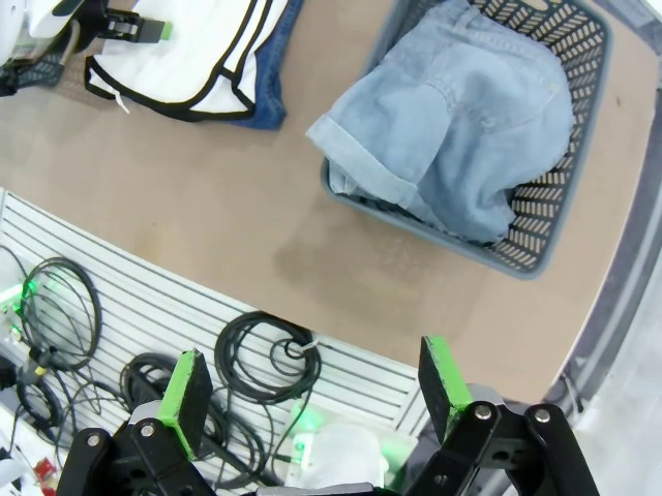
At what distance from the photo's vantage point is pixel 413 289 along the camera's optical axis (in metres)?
0.446

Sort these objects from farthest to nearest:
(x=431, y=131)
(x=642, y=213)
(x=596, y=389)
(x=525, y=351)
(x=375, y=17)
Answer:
(x=596, y=389) → (x=642, y=213) → (x=525, y=351) → (x=375, y=17) → (x=431, y=131)

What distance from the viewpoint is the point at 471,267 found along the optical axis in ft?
1.434

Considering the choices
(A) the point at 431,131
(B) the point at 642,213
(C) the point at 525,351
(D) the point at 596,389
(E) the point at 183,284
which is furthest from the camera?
(D) the point at 596,389

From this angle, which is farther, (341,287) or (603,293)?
(603,293)

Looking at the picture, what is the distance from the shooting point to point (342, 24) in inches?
15.50

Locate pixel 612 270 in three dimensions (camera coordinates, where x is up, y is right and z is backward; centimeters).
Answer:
(-5.0, 119.6, -127.9)

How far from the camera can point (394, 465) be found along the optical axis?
0.633m

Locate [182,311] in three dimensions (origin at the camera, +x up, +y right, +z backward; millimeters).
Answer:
(-93, -260, -619)

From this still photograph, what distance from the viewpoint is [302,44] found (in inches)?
15.78

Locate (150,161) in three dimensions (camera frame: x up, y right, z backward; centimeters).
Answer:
(12.4, -23.2, -43.4)

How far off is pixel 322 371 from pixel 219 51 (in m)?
0.507

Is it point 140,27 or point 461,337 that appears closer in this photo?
point 140,27

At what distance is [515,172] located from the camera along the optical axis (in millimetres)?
320

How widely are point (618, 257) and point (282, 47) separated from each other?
157.4cm

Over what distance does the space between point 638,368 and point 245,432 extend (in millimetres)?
1503

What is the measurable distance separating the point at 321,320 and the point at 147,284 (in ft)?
1.153

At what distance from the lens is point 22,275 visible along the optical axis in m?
0.617

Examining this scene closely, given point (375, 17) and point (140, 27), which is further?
point (375, 17)

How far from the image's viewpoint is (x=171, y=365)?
0.629 meters

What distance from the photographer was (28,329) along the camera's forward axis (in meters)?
0.624

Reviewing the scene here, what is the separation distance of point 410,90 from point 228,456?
2.242 feet

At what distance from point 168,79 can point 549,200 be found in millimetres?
430
